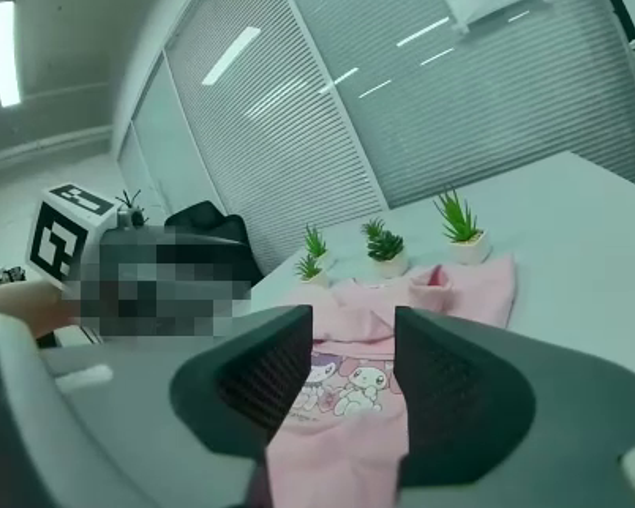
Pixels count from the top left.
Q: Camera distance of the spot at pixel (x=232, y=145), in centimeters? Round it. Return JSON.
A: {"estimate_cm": 127}
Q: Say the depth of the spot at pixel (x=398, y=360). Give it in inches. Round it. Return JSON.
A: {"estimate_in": 4}
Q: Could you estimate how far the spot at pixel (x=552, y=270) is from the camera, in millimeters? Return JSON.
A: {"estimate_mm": 229}
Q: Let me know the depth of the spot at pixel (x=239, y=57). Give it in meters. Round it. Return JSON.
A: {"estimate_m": 0.96}
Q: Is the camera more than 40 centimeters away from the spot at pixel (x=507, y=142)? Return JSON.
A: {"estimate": true}
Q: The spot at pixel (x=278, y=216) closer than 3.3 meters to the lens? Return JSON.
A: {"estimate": true}
